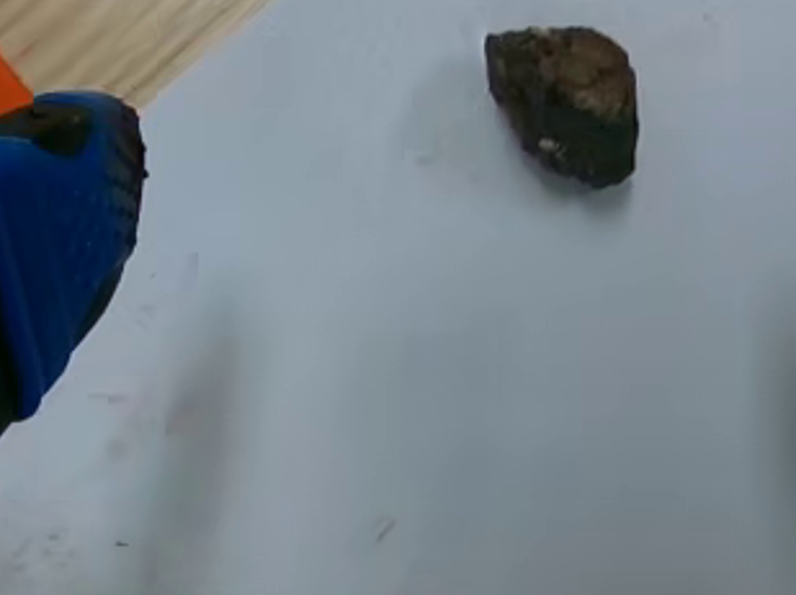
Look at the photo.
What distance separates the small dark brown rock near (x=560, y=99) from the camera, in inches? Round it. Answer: 6
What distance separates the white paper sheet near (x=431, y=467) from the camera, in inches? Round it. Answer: 6
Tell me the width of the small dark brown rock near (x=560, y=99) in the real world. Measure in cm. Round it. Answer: 2
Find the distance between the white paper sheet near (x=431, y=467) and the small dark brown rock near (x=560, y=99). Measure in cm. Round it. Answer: 6
